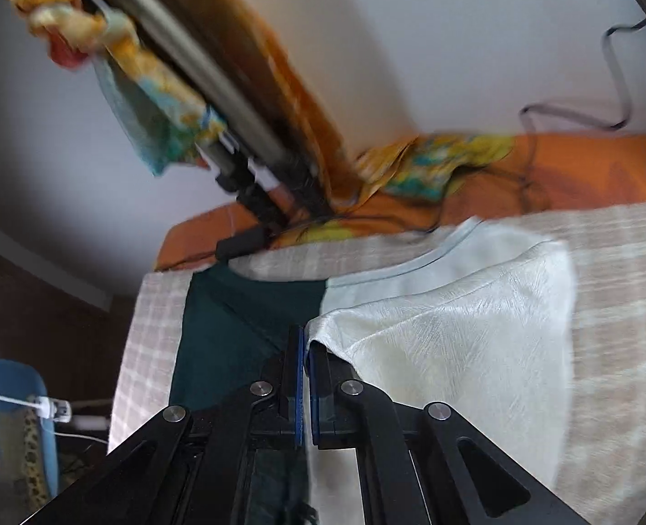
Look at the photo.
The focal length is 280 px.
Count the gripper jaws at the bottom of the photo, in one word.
Two
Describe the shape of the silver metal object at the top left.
Long, straight and tubular
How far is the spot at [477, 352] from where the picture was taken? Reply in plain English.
The camera depth at the spot at [477, 352] is 123 millimetres.
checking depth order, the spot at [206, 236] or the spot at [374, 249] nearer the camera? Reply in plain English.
Of the spot at [206, 236] and the spot at [374, 249], the camera is closer to the spot at [374, 249].
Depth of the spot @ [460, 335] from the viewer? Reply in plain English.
The distance from the camera to the spot @ [460, 335] is 130 millimetres.
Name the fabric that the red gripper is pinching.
The gripper is black; it's pinching white fabric.
